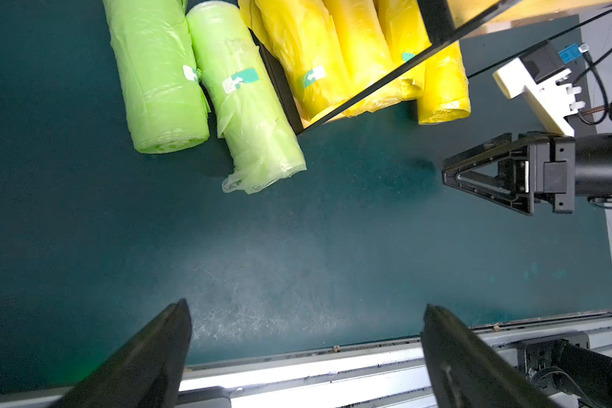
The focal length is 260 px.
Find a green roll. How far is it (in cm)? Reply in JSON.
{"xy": [253, 125], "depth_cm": 19.7}
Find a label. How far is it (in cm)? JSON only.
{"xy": [245, 77], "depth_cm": 19.8}
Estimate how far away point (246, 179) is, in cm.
20.6
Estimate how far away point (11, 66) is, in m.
0.180
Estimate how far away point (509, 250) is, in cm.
39.4
